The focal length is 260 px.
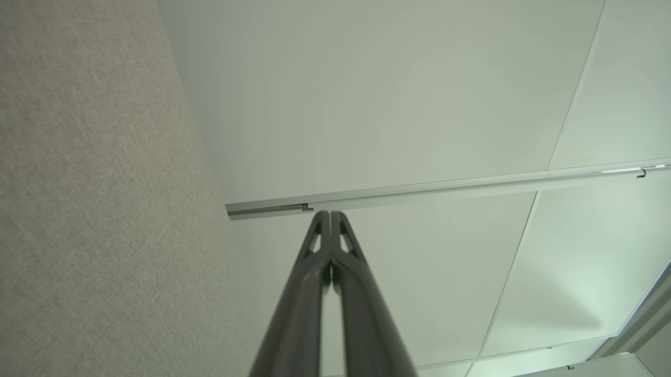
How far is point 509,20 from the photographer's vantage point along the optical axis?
0.491m

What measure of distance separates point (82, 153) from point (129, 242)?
0.224 feet

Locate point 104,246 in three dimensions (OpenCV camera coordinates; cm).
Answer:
(-14.7, 4.1, 16.1)

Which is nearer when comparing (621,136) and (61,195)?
(61,195)

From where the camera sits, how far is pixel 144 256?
196mm

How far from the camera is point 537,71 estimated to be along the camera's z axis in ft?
1.754

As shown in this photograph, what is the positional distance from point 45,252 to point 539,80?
2.531 feet

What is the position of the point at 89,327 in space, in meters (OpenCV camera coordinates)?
(-0.145, 0.085, 0.145)

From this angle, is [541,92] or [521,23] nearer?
[521,23]

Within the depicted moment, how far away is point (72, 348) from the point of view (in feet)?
0.439

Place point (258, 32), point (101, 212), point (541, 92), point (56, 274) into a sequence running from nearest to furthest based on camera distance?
point (56, 274), point (101, 212), point (258, 32), point (541, 92)

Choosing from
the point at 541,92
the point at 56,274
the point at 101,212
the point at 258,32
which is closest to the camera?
the point at 56,274

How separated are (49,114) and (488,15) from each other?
0.645 meters

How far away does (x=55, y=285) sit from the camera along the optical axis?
128 mm

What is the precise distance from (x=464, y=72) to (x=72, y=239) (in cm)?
63.5

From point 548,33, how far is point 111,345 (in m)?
0.786

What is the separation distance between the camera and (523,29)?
0.497 metres

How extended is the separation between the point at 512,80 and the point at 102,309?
2.366 feet

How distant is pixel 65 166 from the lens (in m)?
0.140

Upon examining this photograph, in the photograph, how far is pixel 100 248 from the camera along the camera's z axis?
159mm

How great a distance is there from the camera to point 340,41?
1.635 ft

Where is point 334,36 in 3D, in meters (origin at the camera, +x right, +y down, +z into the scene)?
(0.002, -0.284, 0.495)

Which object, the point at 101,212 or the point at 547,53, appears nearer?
the point at 101,212
